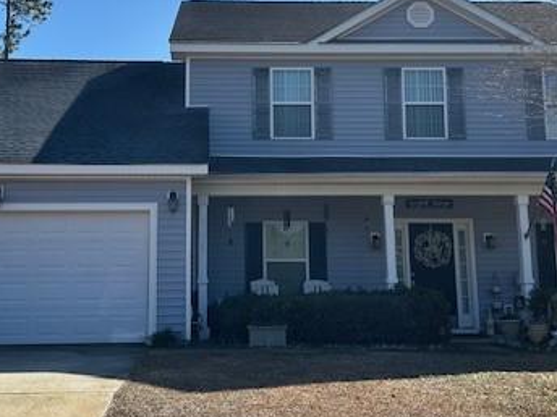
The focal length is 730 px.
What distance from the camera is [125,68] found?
606 inches

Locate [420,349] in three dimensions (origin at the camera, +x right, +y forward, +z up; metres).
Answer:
(2.05, 10.90, -2.05)

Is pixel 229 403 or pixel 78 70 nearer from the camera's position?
pixel 229 403

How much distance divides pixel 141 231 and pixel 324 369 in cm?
418

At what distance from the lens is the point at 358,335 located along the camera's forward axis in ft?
37.5

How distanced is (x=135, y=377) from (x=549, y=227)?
31.1 ft

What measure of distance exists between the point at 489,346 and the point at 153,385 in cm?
608

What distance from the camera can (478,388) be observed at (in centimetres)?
770

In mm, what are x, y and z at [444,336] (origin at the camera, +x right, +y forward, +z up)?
(2574, 11710, -1999)

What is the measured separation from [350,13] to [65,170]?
7864mm

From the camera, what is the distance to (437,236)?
14193mm

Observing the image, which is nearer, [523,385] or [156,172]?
[523,385]

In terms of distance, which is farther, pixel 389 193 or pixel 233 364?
pixel 389 193

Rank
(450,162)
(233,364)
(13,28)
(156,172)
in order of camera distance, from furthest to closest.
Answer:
(13,28) → (450,162) → (156,172) → (233,364)

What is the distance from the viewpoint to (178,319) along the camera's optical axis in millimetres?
11355

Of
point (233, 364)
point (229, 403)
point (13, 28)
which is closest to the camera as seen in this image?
point (229, 403)

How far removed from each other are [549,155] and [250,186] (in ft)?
19.3

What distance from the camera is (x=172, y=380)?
776cm

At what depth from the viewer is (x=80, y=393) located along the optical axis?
6.96 m

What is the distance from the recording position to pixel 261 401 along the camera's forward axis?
6.83 metres

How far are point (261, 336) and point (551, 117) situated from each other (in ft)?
23.5

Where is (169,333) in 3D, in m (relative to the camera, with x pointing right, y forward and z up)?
(-1.66, 11.08, -1.89)

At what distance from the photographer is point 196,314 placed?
12222mm
